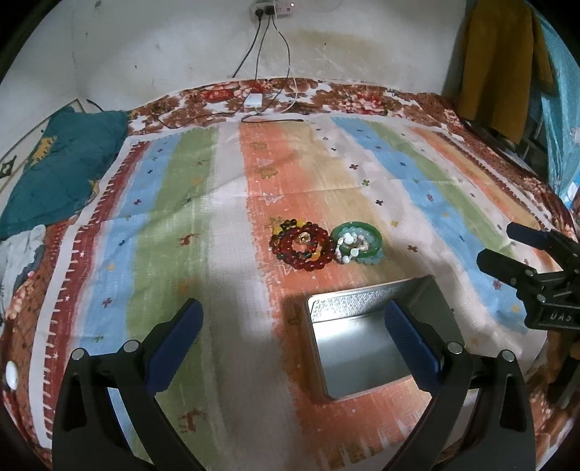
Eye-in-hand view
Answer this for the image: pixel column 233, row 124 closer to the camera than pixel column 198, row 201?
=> No
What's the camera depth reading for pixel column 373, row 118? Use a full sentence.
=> Pixel column 373, row 118 is at a depth of 73.8 centimetres.
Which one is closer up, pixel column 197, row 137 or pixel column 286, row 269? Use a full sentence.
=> Looking at pixel column 197, row 137 and pixel column 286, row 269, what sits nearer the lens is pixel column 286, row 269.
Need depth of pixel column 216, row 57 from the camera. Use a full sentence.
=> Pixel column 216, row 57 has a depth from the camera of 68.6 centimetres.
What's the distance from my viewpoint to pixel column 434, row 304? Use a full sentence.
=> The camera depth at pixel column 434, row 304 is 19.6 centimetres.
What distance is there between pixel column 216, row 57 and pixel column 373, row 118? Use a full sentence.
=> Measured in 3D, the distance from pixel column 216, row 57 to pixel column 373, row 118 is 72.5 centimetres.
